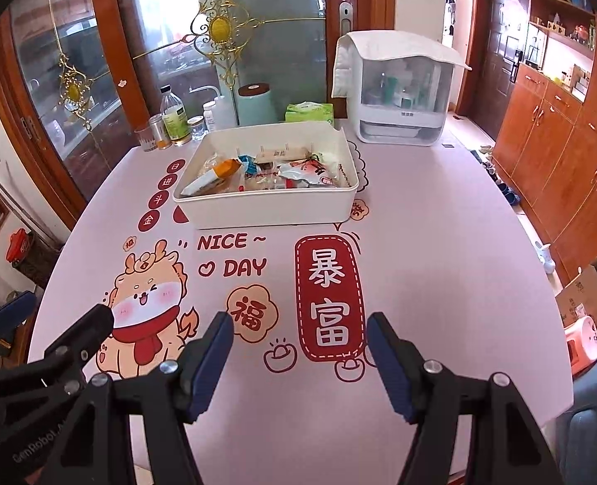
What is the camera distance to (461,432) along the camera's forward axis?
208 millimetres

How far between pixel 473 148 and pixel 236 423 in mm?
2685

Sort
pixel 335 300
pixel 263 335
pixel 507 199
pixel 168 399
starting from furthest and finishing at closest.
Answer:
pixel 507 199 > pixel 335 300 > pixel 263 335 > pixel 168 399

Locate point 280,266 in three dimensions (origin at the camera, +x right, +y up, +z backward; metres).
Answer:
(-0.028, -0.037, -0.391)

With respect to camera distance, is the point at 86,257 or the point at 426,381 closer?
the point at 426,381

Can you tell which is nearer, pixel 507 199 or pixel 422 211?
pixel 422 211

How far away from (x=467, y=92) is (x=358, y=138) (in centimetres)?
292.9

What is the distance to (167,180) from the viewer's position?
1.852ft

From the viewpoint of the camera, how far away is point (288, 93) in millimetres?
680

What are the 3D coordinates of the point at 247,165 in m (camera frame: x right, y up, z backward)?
(-0.098, 0.148, -0.464)

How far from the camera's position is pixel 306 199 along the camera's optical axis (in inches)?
15.14

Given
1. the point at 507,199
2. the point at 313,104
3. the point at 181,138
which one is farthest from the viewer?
the point at 507,199

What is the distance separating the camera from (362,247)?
1.321 feet

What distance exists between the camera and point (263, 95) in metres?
0.578

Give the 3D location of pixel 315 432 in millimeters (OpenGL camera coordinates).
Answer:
(20, -226, -239)

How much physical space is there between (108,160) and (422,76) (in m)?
1.873

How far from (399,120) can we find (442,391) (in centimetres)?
60.0

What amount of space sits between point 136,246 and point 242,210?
0.245m

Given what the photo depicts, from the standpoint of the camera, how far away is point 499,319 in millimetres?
298

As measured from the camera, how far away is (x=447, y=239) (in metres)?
0.402

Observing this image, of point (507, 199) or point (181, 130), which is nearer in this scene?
point (181, 130)

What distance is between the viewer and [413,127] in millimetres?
543

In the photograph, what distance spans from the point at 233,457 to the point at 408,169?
0.629m
